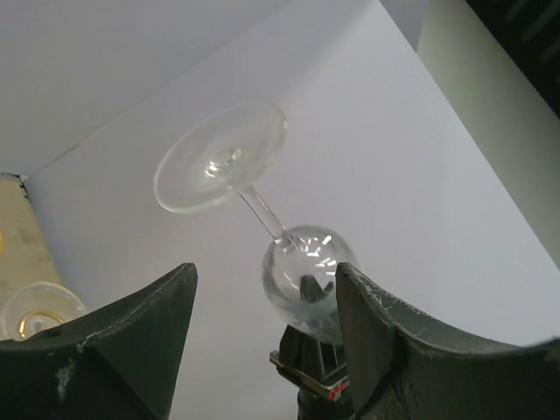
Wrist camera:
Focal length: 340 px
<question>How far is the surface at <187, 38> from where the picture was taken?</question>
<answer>Roughly 28.4 in.</answer>
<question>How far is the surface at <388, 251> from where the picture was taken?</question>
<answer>Roughly 27.3 in.</answer>
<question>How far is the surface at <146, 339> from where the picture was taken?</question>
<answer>Roughly 3.6 in.</answer>
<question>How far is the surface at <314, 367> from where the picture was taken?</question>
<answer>Roughly 11.1 in.</answer>
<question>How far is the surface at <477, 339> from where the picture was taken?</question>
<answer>Roughly 2.8 in.</answer>
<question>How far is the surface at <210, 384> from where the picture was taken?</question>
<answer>Roughly 27.6 in.</answer>
